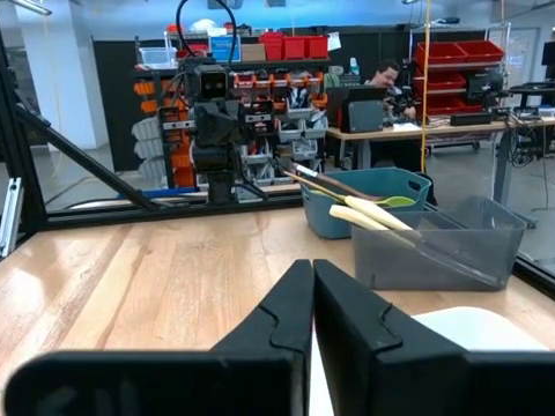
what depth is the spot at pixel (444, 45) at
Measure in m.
4.71 meters

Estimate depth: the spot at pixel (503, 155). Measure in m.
2.77 meters

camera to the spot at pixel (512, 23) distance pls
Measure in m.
4.89 meters

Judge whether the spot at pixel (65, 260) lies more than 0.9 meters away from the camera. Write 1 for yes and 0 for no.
0

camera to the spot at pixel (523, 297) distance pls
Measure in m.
0.43 meters

